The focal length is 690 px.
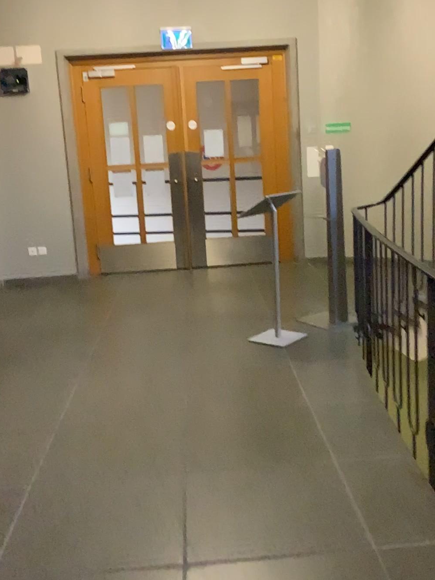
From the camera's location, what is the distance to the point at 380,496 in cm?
287

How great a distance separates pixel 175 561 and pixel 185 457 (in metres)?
0.81

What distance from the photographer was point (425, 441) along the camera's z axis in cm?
299

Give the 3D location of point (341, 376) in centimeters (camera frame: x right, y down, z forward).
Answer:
(77, 53, 430)

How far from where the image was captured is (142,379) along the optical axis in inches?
173

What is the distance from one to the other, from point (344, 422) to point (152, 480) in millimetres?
1074

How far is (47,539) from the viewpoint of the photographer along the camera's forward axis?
275 cm

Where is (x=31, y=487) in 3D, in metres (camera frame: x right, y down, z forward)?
(-0.83, 0.88, 3.16)

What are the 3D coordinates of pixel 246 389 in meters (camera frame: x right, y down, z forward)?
(0.18, 0.59, 4.15)

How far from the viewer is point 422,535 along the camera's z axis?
2587mm

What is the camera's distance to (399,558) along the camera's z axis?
2.46m

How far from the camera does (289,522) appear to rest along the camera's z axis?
8.99 ft

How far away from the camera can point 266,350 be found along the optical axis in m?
4.86

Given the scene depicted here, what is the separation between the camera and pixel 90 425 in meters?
3.77
